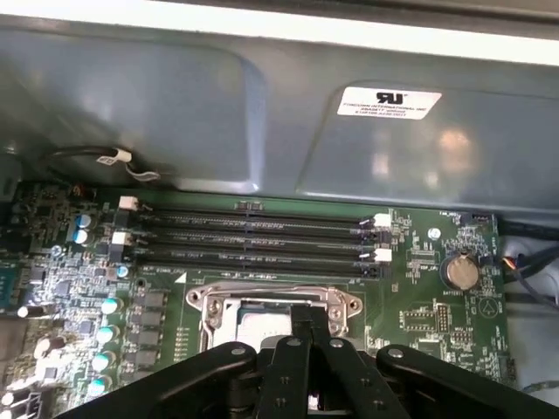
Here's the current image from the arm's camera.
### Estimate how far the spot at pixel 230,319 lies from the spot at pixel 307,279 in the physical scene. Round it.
~5 centimeters.

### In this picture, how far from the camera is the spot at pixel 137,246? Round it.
~20 centimeters.

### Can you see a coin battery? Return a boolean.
True

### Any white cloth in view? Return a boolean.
False

